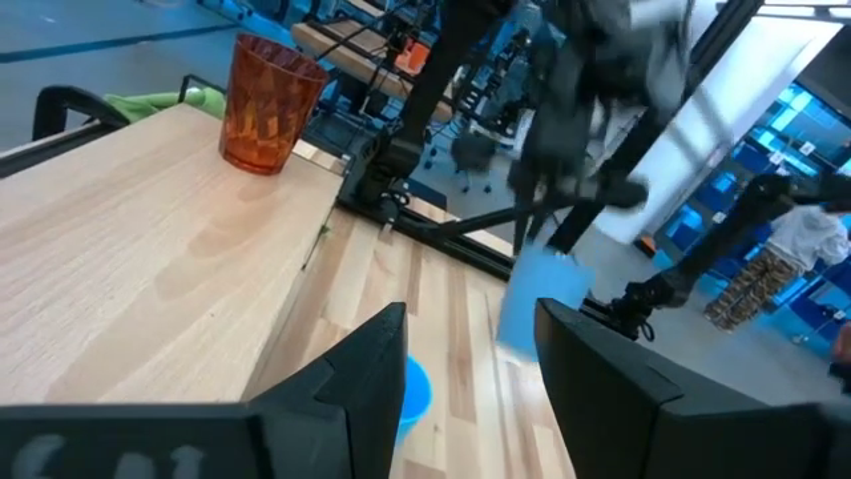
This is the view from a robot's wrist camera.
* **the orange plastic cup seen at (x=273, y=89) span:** 13.0 centimeters
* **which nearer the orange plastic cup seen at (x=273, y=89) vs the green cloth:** the orange plastic cup
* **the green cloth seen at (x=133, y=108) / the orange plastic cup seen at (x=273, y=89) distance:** 38.3 centimeters
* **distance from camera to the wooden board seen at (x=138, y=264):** 28.0 centimeters
